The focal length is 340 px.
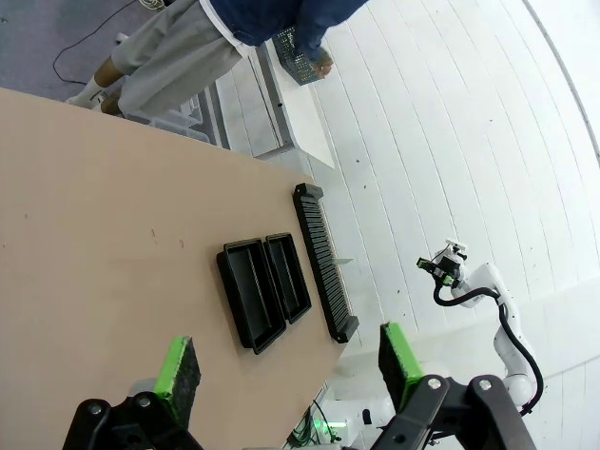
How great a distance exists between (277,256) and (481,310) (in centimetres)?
161.3

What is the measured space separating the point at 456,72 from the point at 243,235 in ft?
6.116

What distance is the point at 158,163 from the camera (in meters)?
0.484

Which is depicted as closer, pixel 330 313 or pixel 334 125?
pixel 330 313

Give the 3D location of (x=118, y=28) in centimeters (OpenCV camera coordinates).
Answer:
(-109.1, -119.5, 163.7)

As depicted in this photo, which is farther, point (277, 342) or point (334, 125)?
point (334, 125)

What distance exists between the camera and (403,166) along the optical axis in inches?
78.14

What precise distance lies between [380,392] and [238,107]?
2.278m

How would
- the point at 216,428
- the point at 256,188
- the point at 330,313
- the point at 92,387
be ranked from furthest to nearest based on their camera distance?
the point at 330,313
the point at 256,188
the point at 216,428
the point at 92,387

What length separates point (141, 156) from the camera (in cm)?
45.0

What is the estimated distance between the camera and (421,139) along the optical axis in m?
1.939

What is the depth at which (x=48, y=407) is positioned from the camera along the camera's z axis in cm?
21.9

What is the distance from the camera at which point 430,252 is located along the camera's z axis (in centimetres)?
193.6

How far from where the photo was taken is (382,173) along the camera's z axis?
203.5cm

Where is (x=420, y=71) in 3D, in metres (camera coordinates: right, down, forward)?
(0.757, -0.960, 1.925)

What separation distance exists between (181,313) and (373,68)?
6.734ft

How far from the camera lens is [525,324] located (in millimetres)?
1696

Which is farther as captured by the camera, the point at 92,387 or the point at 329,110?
the point at 329,110

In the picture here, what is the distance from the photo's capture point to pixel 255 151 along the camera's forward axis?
2428 mm

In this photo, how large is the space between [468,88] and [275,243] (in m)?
1.743

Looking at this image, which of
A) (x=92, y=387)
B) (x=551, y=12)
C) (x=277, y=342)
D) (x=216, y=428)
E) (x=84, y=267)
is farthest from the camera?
(x=551, y=12)

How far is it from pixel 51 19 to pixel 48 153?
1575 mm

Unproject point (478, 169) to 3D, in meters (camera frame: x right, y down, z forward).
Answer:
(1.045, -0.325, 1.814)
